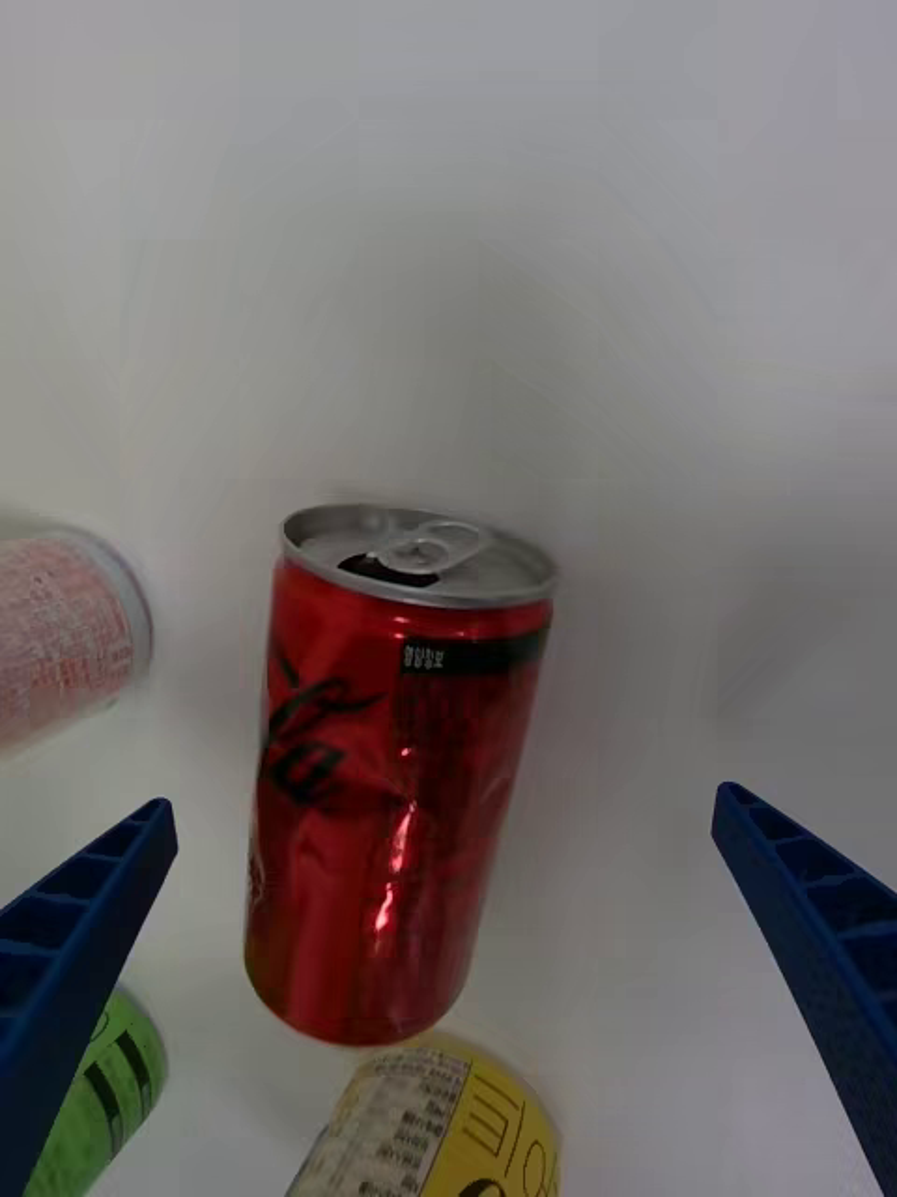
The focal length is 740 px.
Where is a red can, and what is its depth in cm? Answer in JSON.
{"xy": [397, 778], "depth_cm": 12.6}
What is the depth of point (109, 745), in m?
0.23
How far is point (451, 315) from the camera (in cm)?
15.1
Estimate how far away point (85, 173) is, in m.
0.17
